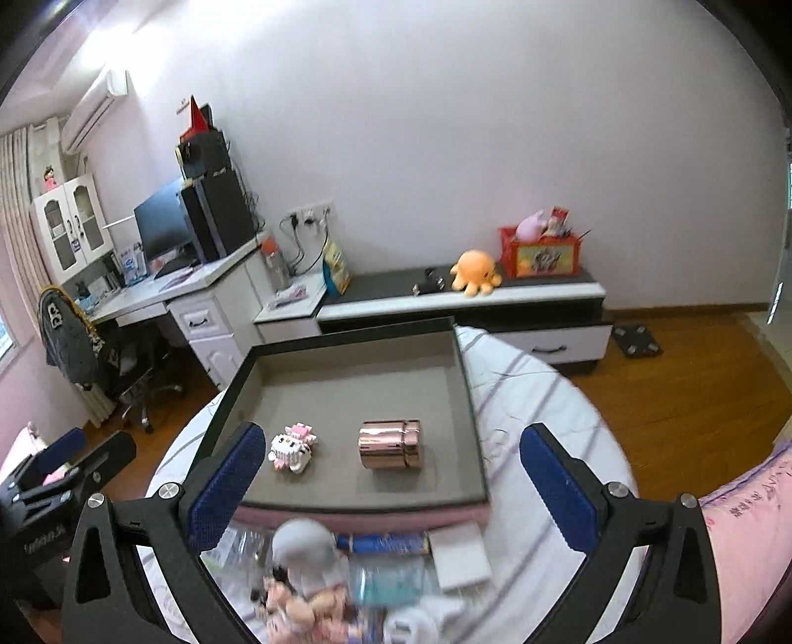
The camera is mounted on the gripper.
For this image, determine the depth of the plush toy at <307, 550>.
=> 17.1 cm
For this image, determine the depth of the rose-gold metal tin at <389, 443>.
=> 25.0 cm
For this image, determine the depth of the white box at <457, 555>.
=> 18.0 cm
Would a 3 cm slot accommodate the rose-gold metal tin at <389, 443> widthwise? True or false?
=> False
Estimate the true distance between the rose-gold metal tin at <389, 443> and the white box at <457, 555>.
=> 11.1 cm
